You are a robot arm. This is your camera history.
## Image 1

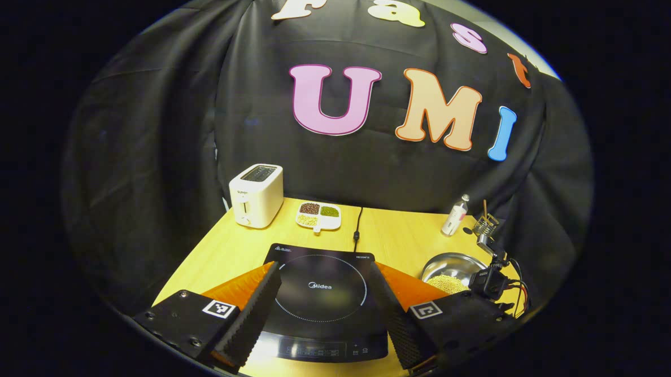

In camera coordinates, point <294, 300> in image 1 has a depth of 0.28 m.
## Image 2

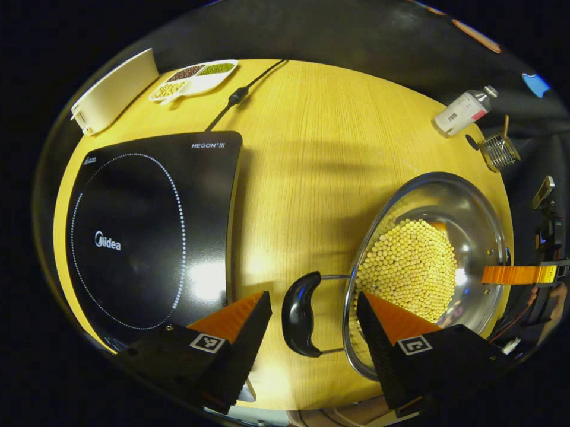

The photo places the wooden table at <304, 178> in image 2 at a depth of 0.20 m.
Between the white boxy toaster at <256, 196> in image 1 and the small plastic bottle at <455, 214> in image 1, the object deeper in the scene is the small plastic bottle.
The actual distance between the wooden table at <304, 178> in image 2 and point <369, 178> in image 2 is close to 0.08 m.
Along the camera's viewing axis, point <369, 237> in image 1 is 0.55 m out.
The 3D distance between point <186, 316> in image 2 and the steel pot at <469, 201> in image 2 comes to 0.33 m.
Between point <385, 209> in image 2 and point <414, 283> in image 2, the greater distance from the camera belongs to point <414, 283> in image 2.
